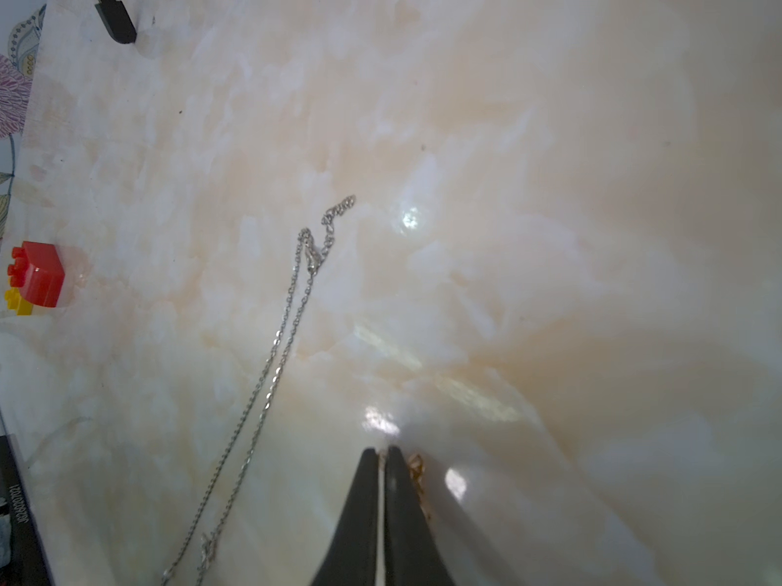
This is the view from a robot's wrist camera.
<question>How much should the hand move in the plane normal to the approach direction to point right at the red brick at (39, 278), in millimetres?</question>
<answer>Go 276 millimetres to the left and 28 millimetres down.</answer>
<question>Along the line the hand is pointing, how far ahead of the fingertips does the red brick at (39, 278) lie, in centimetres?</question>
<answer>17.4 centimetres forward.</answer>
